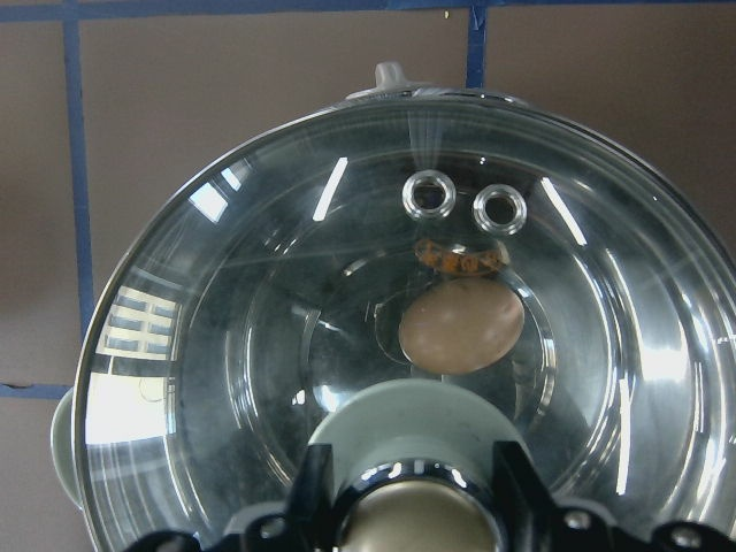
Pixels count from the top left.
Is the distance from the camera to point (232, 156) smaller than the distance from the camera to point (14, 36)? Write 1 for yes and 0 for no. 1
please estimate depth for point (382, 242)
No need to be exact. Roughly 25 cm
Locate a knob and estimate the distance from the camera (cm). (419, 519), 13 cm
